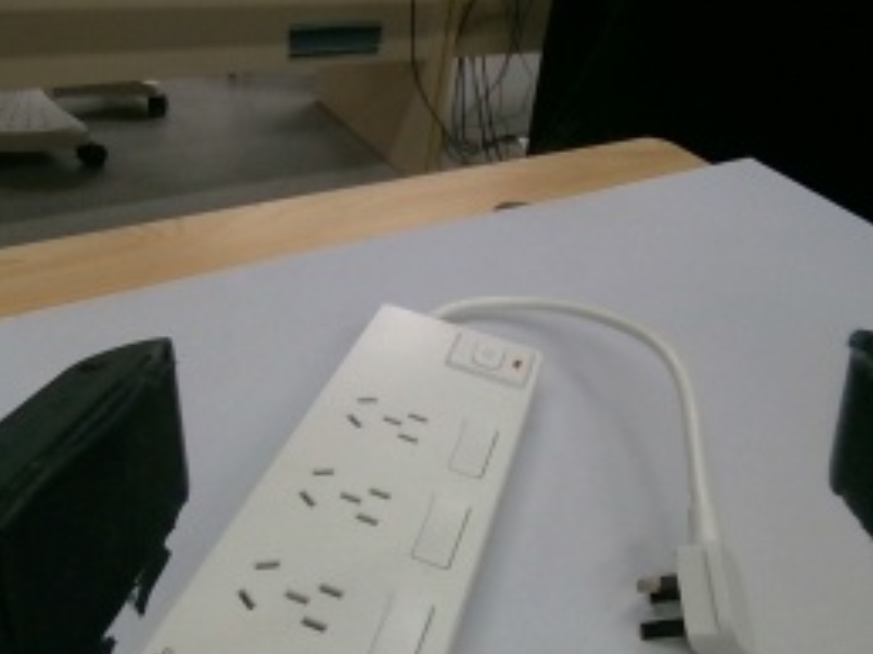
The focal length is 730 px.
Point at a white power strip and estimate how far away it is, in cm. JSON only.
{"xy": [305, 635], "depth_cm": 22.5}
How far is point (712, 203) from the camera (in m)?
0.570
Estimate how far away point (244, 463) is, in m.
0.306
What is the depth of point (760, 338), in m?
0.432
